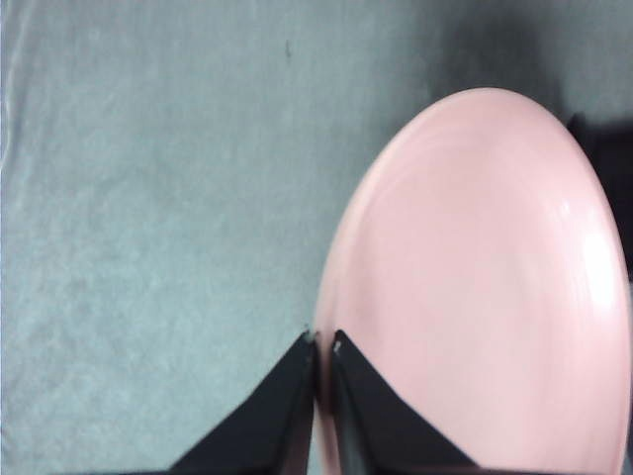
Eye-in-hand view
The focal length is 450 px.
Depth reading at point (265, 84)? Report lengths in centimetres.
Around 42.2 cm.
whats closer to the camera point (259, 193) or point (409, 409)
Point (409, 409).
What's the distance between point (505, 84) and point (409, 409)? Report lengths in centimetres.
Around 34.7 cm.
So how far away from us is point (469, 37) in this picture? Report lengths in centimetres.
Around 37.5 cm.
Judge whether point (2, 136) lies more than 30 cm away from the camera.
Yes.
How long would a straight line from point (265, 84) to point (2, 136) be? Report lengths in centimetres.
Around 31.0 cm.
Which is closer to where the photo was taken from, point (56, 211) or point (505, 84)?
Point (505, 84).
